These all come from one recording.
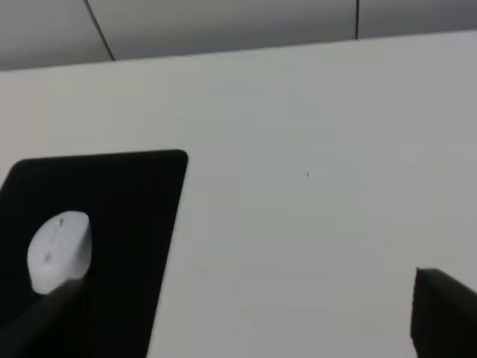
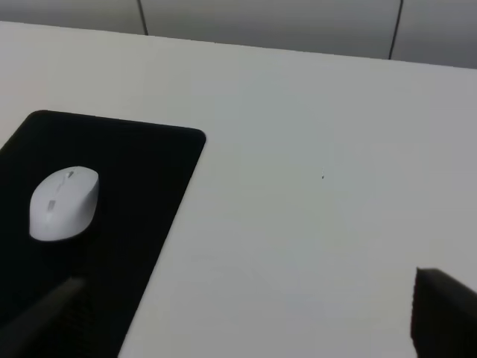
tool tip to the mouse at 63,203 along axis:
303 mm
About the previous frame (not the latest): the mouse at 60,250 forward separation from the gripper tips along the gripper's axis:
293 mm
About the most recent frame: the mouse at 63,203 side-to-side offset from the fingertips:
left: 174 mm
